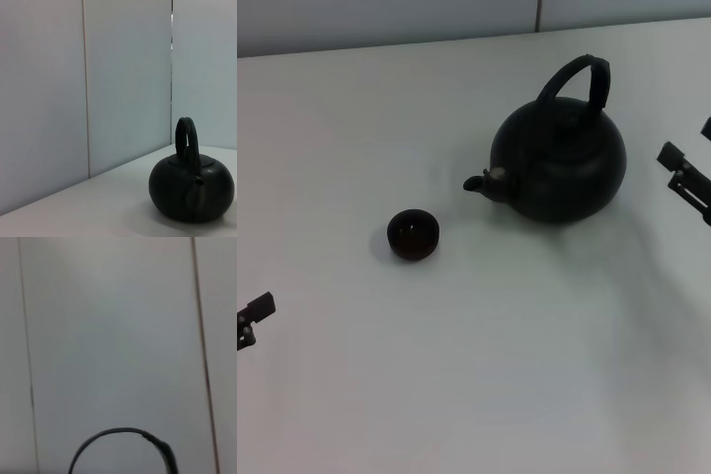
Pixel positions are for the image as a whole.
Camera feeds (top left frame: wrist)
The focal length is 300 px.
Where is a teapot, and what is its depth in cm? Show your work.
Location: (191, 186)
Endpoints: (152, 201), (213, 158)
Apparent size = √((213 − 152)² + (201 − 158)²) = 75 px
Real size ≈ 11.8 cm
Distance = focal length × real size ÷ apparent size = 300 × 11.8 ÷ 75 = 47.2 cm
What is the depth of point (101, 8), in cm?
67.2
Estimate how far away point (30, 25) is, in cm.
52.4
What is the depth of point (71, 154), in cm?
63.1
